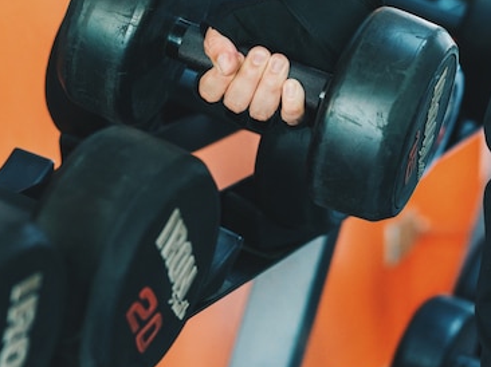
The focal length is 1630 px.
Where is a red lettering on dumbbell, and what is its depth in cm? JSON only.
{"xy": [144, 319], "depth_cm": 96.6}
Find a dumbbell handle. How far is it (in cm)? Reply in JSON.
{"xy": [201, 63], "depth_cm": 114.6}
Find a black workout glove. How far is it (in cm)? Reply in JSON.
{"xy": [302, 12], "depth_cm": 114.4}
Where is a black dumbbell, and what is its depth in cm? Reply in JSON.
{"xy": [83, 209], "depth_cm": 94.0}
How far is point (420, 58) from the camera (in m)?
1.05
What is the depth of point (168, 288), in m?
0.98
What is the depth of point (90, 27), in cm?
111.3
